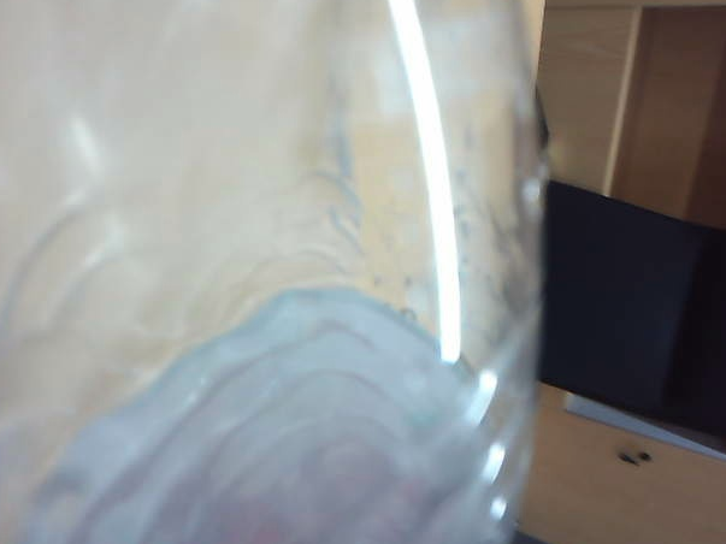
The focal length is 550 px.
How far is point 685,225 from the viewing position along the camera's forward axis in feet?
3.640

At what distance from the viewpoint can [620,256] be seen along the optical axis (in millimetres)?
1121

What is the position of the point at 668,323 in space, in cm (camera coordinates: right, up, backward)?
(59.3, -9.9, -106.9)

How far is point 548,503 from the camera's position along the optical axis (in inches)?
71.08

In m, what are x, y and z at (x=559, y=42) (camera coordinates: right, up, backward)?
(0.412, 0.482, -1.155)

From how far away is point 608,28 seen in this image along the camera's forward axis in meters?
1.100

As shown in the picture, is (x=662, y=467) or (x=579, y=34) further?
(x=662, y=467)

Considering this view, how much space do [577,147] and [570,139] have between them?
0.024 meters

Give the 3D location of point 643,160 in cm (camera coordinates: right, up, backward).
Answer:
(75.1, 29.8, -147.3)

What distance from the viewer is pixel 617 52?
110.8 centimetres

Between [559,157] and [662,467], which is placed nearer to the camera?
[559,157]

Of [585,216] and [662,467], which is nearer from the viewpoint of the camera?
[585,216]

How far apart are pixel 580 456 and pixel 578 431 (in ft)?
0.299

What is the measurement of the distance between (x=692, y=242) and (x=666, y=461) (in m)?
0.746

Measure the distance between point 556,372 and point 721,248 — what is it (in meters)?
0.401

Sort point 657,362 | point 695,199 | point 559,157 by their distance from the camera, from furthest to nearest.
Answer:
point 695,199 → point 559,157 → point 657,362

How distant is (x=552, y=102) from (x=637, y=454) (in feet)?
3.367

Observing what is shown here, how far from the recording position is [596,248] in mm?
1137

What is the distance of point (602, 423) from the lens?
1588mm

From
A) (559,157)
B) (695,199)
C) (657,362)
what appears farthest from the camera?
(695,199)

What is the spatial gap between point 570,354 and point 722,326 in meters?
0.278

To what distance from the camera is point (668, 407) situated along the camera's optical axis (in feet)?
3.446

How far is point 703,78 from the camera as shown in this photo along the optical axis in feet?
4.395
